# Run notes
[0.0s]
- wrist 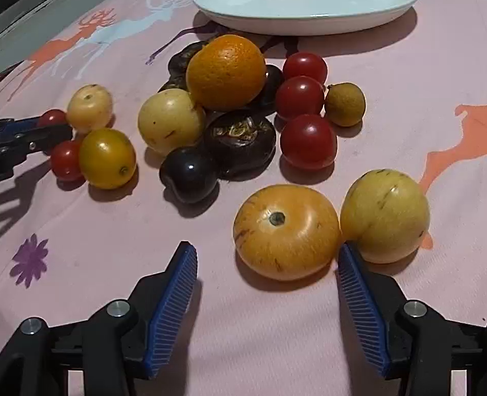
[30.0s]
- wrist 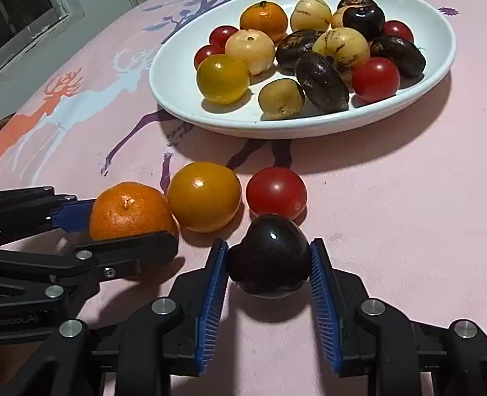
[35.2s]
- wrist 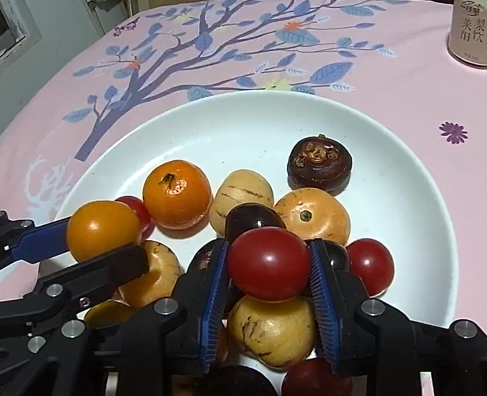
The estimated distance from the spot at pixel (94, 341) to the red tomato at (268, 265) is 62 millimeters.
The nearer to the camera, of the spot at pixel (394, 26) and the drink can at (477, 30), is the drink can at (477, 30).
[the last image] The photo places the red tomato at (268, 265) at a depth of 107 millimeters.
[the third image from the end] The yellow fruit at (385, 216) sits 107 millimeters from the camera.
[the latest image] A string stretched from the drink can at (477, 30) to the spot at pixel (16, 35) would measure 1553 millimeters.
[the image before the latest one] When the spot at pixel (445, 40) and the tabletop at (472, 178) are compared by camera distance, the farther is the spot at pixel (445, 40).
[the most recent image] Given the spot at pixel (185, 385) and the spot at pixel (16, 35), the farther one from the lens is the spot at pixel (16, 35).
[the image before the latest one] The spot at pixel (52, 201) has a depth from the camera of 166 millimeters.
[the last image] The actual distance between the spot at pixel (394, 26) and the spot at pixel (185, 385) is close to 421 millimeters.
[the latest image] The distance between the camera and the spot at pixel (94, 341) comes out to 73 millimeters.
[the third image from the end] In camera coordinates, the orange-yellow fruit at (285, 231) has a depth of 118 millimeters.
